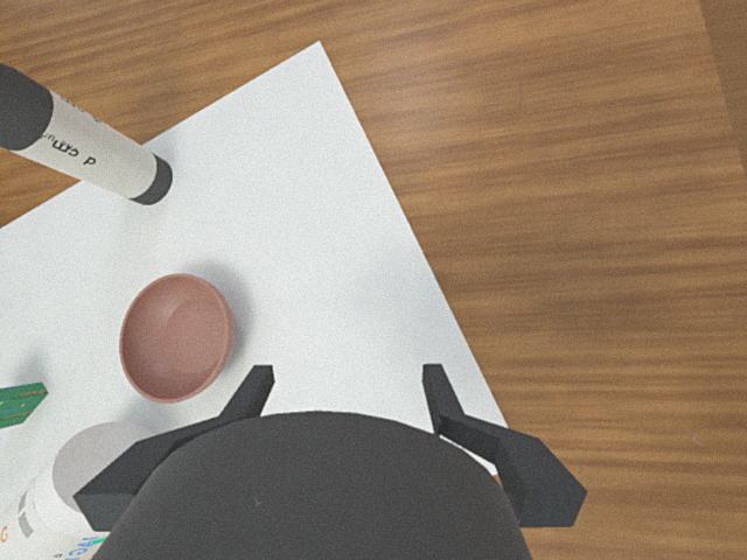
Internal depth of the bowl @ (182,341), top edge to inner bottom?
approx. 2.0 centimetres
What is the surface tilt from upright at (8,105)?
approx. 18°
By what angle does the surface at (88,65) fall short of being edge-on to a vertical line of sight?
approx. 90°
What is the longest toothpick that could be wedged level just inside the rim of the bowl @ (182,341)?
approx. 8.1 centimetres
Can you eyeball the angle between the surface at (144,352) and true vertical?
approx. 39°
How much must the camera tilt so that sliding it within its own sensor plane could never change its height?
approx. 14°
